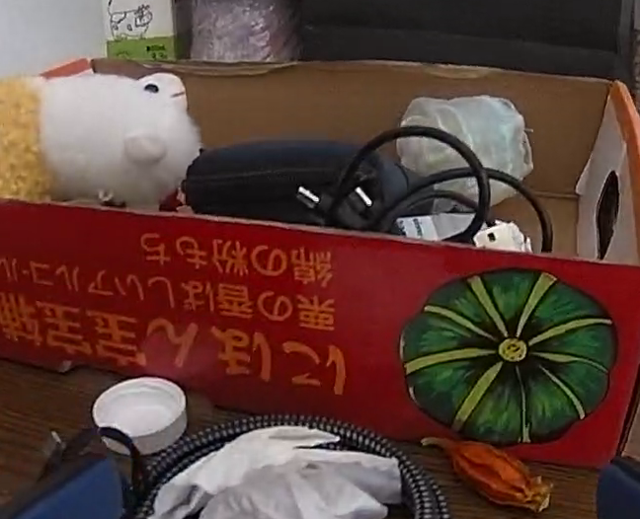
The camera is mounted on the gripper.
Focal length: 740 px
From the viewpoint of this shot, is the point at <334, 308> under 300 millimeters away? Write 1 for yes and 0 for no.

1

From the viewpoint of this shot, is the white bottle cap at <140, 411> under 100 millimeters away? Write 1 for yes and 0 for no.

0

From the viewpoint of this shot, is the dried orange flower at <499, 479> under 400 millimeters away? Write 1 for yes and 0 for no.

1

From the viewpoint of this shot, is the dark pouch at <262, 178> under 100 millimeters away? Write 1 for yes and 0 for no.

0

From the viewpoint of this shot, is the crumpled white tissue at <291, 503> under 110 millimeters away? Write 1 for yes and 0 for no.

0

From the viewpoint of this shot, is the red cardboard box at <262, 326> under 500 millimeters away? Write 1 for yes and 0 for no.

1

